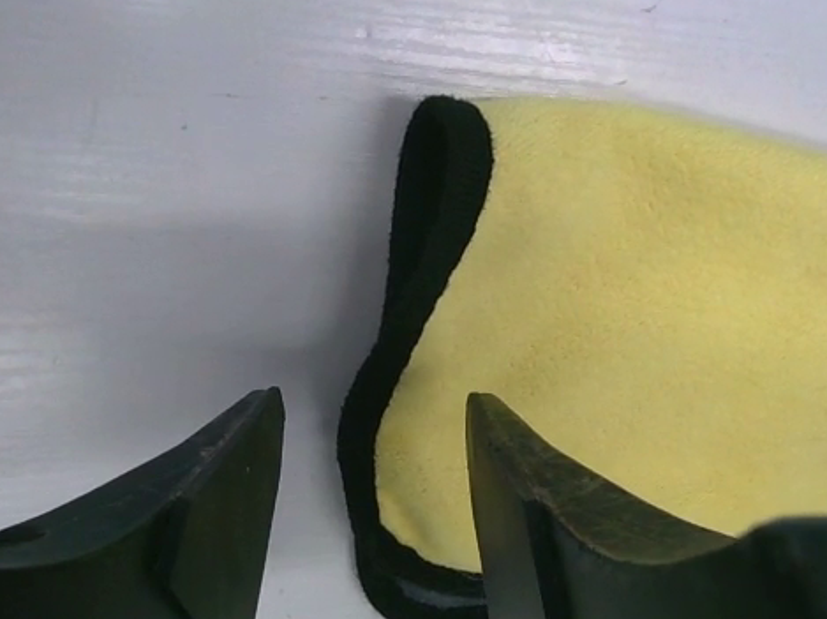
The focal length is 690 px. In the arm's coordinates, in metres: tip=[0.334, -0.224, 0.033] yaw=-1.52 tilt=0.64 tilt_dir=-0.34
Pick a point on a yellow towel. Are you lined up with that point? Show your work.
Yellow towel: at (715, 309)
Spot straight below the gripper: (354, 372)
Offset right in the picture ≈ 0.102 m
Offset up in the picture ≈ 0.008 m
Picture right, in the arm's axes = (cos(yaw), sin(yaw)) = (cos(-1.52), sin(-1.52)) = (0.051, -0.999)
Picture up, in the arm's axes = (-sin(yaw), cos(yaw)) = (0.999, 0.051)
Move = offset right × picture right + offset up × picture up = 0.102 × (0.051, -0.999) + 0.008 × (0.999, 0.051) = (0.013, -0.101) m
Goal = tip + move = (0.334, -0.224) + (0.013, -0.101) = (0.347, -0.325) m
Distance to move = √(0.013² + (-0.101)²) = 0.102 m
Lined up (within 0.02 m)? 0.102 ≥ 0.02, so no
